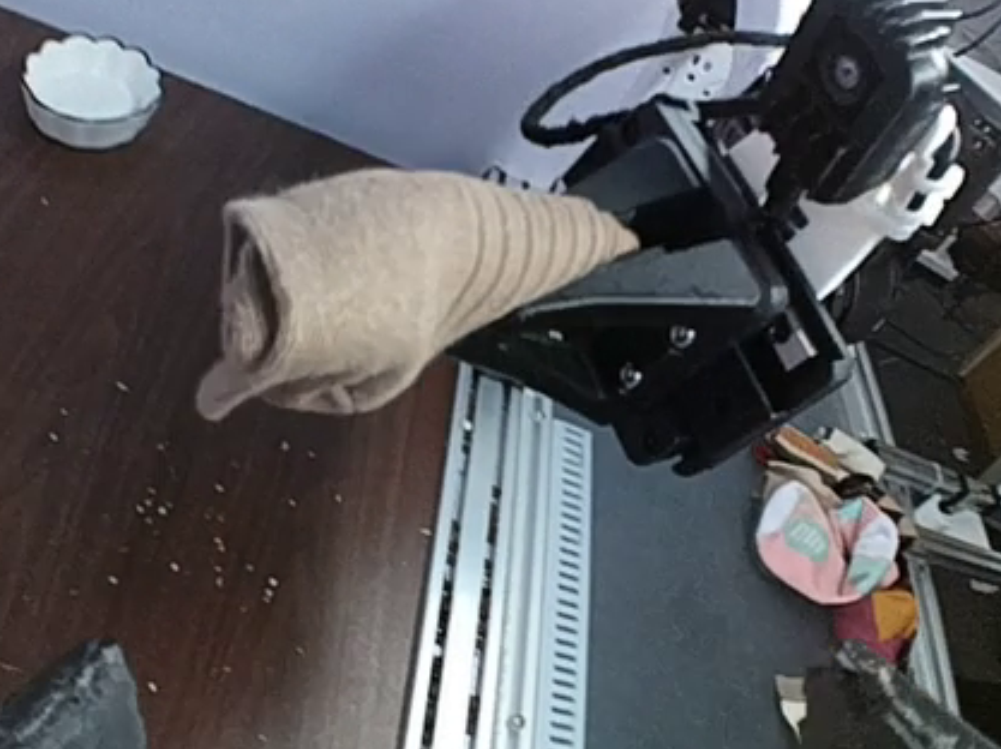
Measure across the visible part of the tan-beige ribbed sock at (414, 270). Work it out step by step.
True size ≈ 3.7 cm
Edges: (409, 173), (420, 368)
Size in pixels = √((420 - 409)² + (368 - 173)²) = 195 px
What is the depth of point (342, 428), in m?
0.606
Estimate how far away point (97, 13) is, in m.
0.856
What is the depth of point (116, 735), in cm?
8.6
